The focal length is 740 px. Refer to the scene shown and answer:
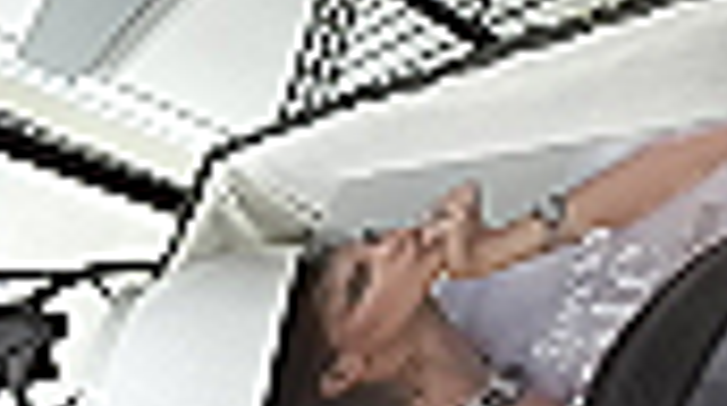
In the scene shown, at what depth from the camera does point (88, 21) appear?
124.0 centimetres

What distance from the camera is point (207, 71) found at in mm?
1369

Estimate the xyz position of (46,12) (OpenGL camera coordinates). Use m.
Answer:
(-0.516, 0.314, -1.268)

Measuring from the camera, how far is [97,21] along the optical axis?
123.1 cm

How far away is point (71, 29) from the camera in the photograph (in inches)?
50.71

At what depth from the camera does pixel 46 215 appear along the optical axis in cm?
261.2

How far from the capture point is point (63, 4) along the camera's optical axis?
121.3cm

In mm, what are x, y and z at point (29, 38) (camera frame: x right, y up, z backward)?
(-590, 295, -1380)

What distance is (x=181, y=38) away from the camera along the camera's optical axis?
1.28 metres

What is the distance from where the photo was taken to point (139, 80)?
1.50 m

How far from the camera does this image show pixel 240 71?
1338 mm
